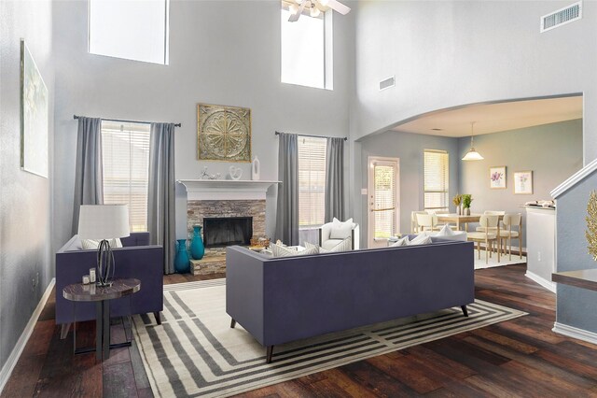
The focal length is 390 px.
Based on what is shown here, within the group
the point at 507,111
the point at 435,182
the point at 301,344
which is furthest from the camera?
the point at 435,182

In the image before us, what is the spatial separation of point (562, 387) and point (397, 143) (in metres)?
7.05

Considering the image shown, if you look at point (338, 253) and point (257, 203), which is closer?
point (338, 253)

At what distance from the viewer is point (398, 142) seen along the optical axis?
9094mm

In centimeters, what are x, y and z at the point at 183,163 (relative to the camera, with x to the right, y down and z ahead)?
(-195, -61, 655)

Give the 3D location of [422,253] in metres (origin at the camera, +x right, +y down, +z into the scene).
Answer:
(1.14, 0.50, 3.56)

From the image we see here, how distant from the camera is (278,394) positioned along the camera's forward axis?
7.98 feet

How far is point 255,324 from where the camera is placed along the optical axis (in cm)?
296

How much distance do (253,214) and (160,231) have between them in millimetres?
1624

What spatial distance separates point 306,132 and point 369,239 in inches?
109

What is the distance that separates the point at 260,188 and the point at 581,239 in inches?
192

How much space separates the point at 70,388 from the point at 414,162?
8.36 metres

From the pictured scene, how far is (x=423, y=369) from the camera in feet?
9.12

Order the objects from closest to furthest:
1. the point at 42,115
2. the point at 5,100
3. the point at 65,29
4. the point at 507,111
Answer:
the point at 5,100 → the point at 42,115 → the point at 65,29 → the point at 507,111

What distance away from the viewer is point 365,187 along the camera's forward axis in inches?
333

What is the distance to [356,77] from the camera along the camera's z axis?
26.4 feet

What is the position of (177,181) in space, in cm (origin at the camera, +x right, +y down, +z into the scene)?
(-200, -29, 641)

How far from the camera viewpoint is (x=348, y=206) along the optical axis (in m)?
8.21

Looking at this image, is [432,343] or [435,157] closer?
[432,343]

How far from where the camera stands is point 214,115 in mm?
6781

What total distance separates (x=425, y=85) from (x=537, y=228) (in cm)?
278

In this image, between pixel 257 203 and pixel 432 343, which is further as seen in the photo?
pixel 257 203

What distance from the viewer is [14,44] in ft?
9.70
